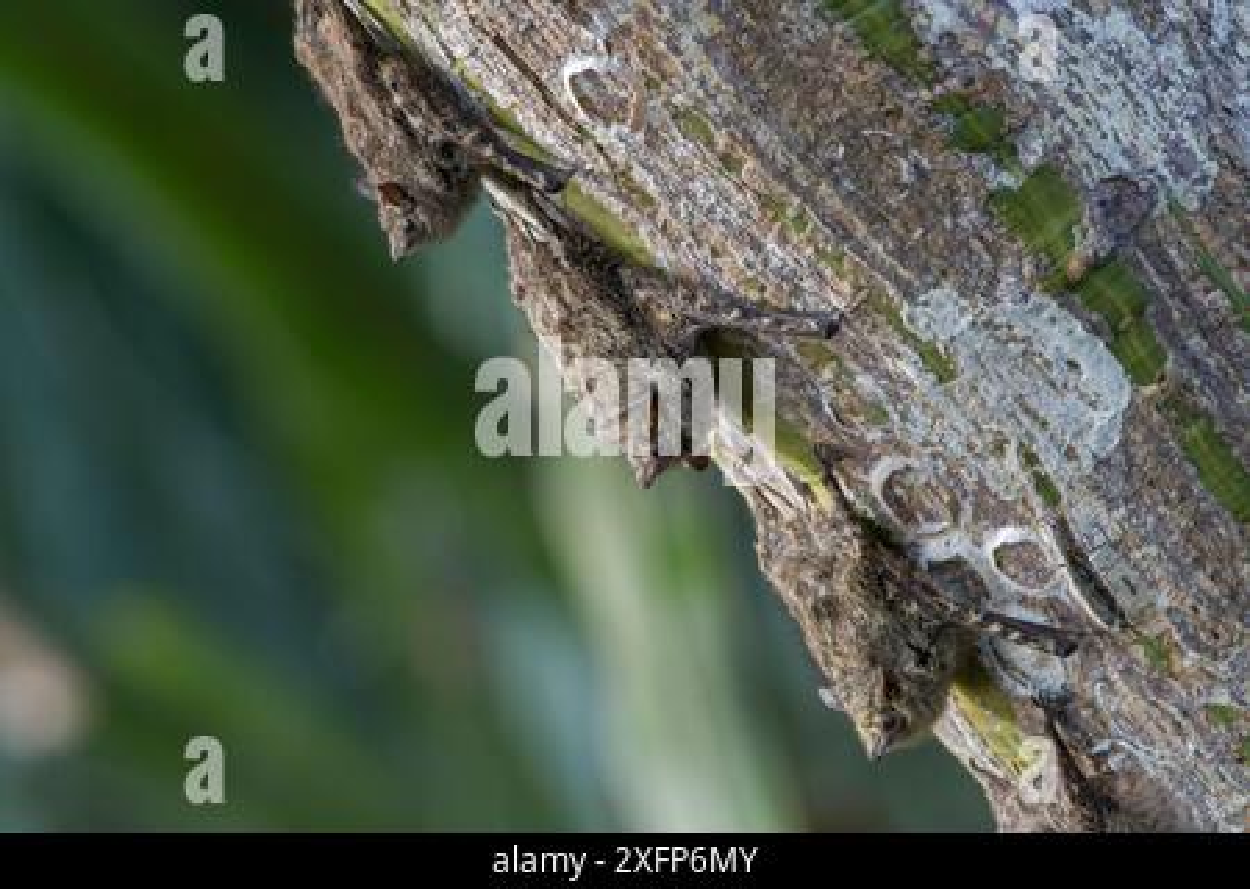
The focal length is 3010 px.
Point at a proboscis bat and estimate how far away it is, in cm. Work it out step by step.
Pixel: (623, 323)
Edge pixels: (487, 184), (706, 459)
Size in the image = √((706 - 487)² + (459 - 184)²) = 352 px
True size ≈ 5.5 cm
Depth = focal length × true size / size in the image = 3010 × 5.5 / 352 = 47.0 cm
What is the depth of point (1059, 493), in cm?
45.6
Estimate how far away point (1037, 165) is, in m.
0.45
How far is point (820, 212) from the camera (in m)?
0.45
